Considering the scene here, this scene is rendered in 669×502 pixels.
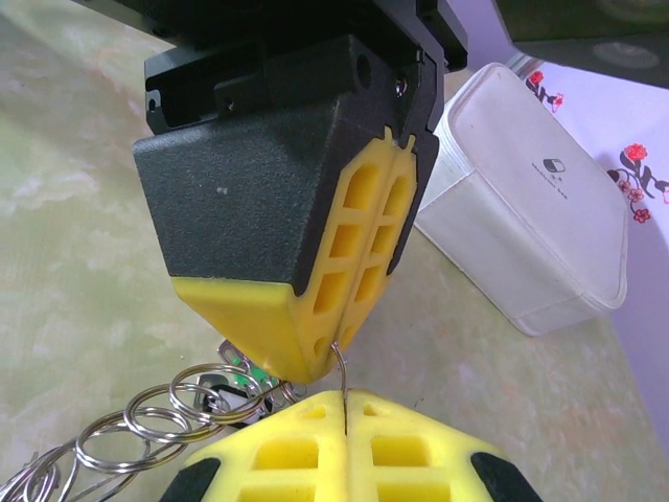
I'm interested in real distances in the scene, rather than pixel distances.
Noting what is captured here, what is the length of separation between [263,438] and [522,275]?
0.373 metres

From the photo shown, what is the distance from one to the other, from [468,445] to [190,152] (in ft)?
0.254

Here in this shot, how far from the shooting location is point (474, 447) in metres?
0.066

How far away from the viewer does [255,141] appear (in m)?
0.077

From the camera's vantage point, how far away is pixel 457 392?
1.174ft

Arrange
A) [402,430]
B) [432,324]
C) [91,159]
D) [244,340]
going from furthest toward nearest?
1. [432,324]
2. [91,159]
3. [244,340]
4. [402,430]

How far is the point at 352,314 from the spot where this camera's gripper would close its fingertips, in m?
0.024

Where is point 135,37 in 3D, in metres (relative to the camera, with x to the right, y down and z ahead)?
(-0.172, -0.182, 0.343)

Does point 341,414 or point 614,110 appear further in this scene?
point 614,110

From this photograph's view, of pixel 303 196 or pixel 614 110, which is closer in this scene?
pixel 303 196

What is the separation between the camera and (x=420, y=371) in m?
0.347

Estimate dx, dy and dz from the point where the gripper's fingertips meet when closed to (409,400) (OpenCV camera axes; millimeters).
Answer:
(56, 84, 236)

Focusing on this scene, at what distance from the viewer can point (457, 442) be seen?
0.219ft

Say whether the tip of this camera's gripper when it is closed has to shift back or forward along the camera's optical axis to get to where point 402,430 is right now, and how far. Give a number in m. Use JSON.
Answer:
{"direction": "back", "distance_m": 0.021}

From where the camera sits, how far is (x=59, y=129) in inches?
10.85

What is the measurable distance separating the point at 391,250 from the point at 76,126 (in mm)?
276

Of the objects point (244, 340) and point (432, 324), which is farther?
point (432, 324)

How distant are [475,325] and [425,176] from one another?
1.088 ft

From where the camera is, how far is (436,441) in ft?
0.223

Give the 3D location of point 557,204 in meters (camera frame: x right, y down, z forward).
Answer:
(0.221, -0.047, 0.407)

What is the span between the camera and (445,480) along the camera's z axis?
58 millimetres

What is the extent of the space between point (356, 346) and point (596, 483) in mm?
296

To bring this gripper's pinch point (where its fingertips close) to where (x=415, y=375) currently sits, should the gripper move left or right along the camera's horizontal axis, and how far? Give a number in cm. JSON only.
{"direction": "right", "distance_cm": 6.4}

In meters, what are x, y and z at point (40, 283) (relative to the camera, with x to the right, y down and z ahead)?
(-0.171, 0.019, 0.232)

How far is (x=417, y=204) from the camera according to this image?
11.3cm

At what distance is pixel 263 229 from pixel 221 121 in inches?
1.00

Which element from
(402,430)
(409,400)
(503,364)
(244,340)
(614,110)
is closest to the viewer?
(402,430)
